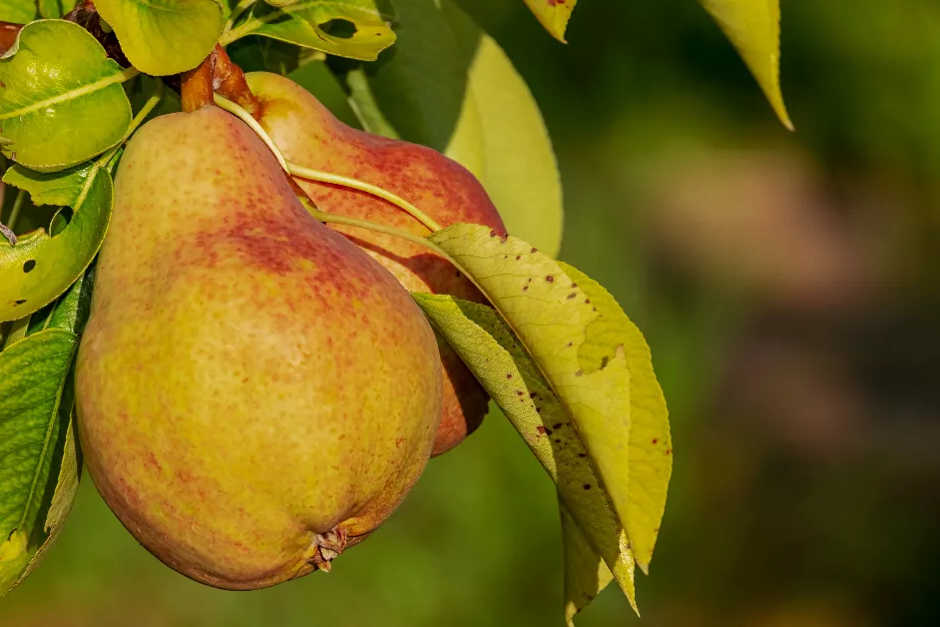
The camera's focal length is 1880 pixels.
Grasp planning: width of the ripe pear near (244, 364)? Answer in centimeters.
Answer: Roughly 6.9 centimeters.
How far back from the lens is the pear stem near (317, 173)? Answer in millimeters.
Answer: Maybe 408 millimeters.
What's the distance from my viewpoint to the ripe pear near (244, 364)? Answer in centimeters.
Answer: Roughly 35.8 centimeters.
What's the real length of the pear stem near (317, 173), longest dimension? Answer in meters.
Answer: 0.057 meters or so.
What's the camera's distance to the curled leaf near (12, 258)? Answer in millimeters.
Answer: Around 380 millimeters.
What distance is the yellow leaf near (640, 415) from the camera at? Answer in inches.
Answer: 14.4 inches, roughly.
